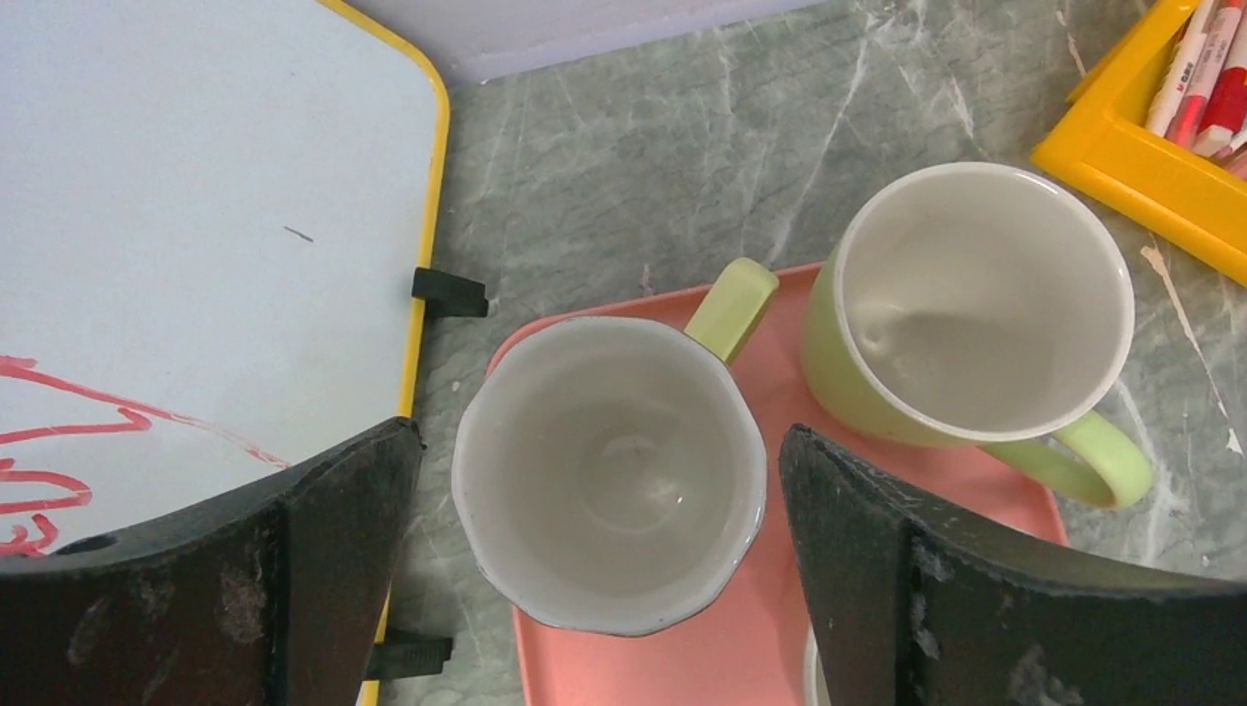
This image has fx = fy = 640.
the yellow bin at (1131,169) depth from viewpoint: 247 mm
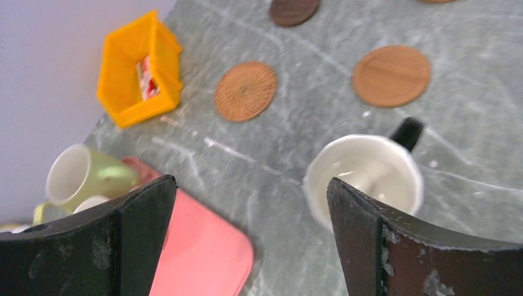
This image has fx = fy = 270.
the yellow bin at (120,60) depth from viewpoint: 501 mm
